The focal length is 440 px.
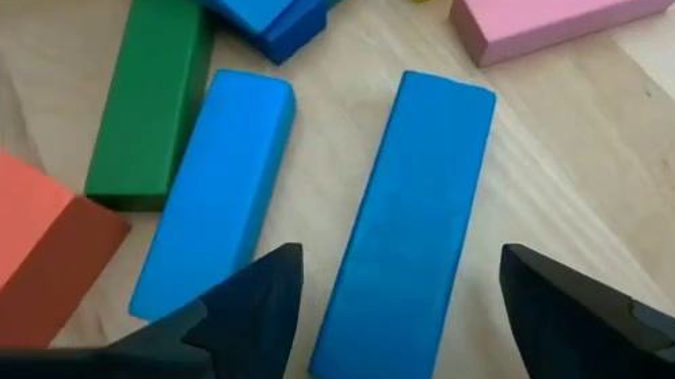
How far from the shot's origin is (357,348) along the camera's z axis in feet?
0.360

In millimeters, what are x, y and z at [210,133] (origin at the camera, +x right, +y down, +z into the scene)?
(-38, -17, 134)

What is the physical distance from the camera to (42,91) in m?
0.158

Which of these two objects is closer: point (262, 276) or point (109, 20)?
point (262, 276)

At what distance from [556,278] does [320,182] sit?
0.251 feet

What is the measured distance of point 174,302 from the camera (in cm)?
11.8

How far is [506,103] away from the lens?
144 mm

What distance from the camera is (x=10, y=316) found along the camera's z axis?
0.111 metres

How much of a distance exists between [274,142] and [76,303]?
7.3cm

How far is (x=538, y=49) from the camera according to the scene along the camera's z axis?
0.490ft

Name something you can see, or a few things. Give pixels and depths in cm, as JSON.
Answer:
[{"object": "long blue block", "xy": [407, 236], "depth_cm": 11.8}]

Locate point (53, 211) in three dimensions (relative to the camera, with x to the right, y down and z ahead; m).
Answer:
(-0.070, 0.005, 0.112)

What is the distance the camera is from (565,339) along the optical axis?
76 millimetres

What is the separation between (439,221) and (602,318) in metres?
0.055

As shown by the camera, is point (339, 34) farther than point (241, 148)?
Yes

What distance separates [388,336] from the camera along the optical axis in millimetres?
110

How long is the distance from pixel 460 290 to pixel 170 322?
0.274 ft

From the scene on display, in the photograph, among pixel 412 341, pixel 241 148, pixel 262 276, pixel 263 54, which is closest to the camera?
pixel 262 276
